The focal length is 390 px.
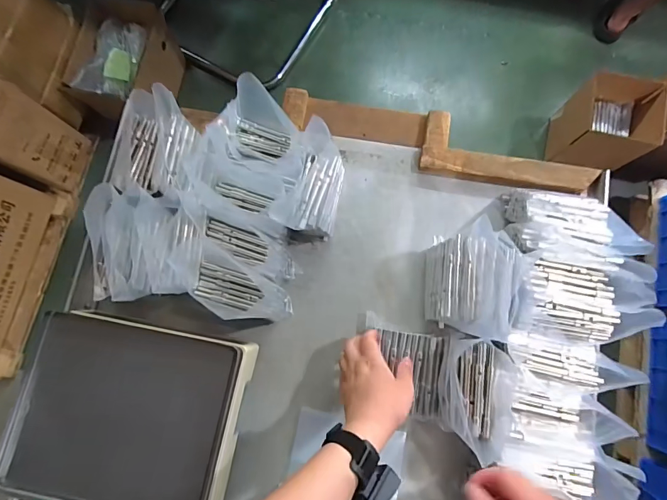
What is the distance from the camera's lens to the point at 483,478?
0.361 meters

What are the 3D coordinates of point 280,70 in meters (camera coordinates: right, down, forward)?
(-0.184, -0.635, 1.377)

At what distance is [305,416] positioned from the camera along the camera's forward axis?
1.922 feet

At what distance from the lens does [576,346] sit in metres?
0.497

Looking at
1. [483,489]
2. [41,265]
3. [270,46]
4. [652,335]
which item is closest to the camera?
[483,489]

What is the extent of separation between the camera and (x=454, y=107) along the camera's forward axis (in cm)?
133.2

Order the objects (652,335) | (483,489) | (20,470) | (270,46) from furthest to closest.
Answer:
1. (270,46)
2. (652,335)
3. (20,470)
4. (483,489)

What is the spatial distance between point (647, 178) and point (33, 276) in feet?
6.418

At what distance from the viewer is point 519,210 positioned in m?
0.566

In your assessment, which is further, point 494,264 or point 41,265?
point 41,265

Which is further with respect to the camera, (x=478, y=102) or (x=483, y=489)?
(x=478, y=102)

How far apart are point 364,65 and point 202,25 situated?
2.449 feet

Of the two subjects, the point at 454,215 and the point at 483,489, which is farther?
the point at 454,215

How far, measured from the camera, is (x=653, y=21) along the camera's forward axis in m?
1.354

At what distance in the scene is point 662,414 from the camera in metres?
0.941

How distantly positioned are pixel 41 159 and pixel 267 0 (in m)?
0.953

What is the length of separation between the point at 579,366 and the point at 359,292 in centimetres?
31.9

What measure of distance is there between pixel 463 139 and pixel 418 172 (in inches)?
30.75

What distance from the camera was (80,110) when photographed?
1.217 meters

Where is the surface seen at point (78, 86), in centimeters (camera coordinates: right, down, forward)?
(-75.4, -48.6, 118.5)

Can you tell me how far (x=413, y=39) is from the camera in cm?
137.8

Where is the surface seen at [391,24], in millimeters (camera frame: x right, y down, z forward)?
(216, -825, 1401)

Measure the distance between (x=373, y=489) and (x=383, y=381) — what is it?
114mm
